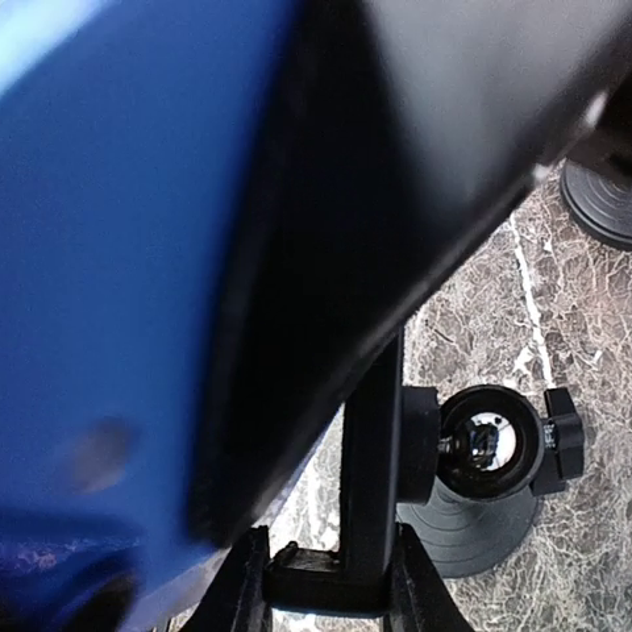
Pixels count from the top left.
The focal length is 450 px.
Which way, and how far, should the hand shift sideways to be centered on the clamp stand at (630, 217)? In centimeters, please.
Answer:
Something like 23.8 cm right.
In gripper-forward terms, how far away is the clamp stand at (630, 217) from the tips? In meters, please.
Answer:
0.235 m more.
